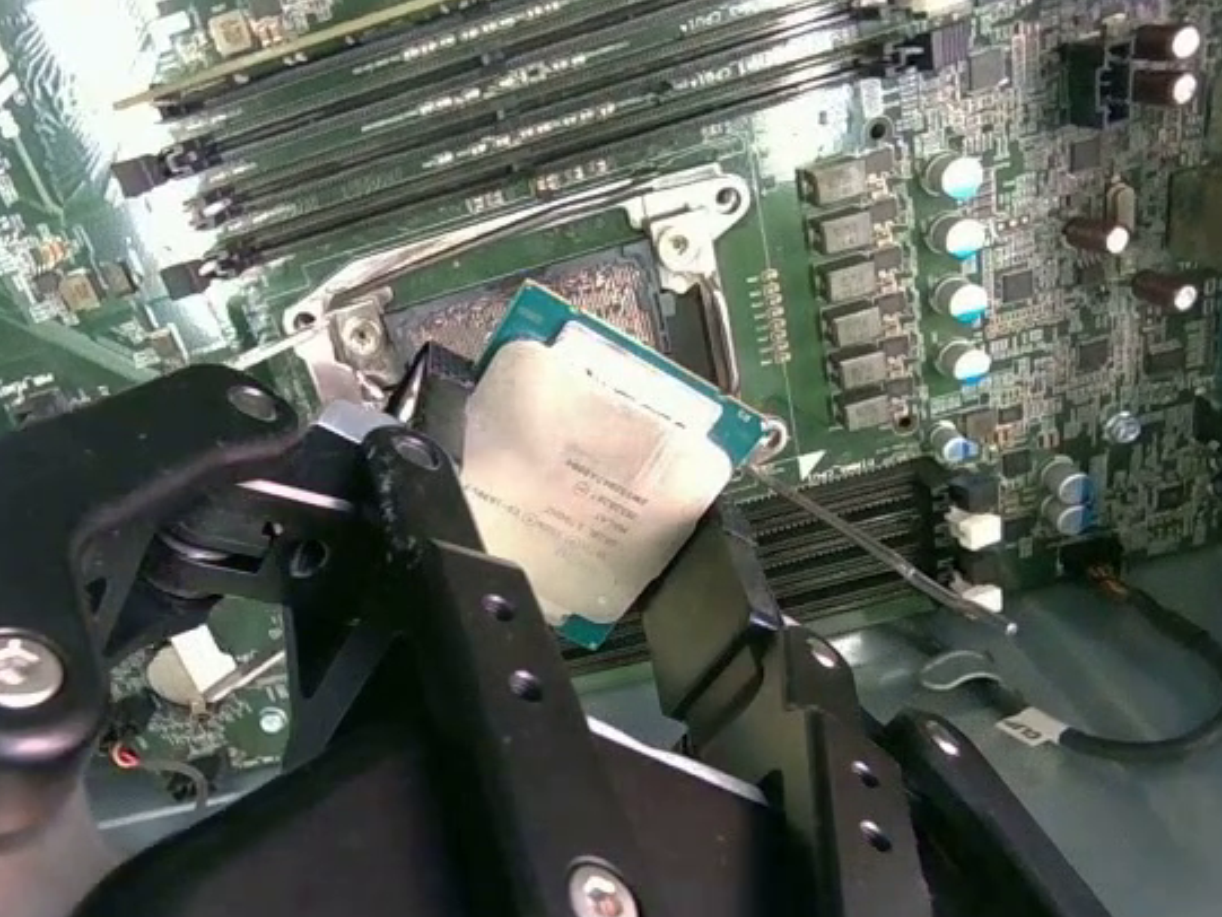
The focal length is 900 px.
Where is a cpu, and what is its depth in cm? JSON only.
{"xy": [595, 488], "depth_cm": 14.7}
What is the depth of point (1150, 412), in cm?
21.1
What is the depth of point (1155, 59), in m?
0.168
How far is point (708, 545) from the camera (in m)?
0.147
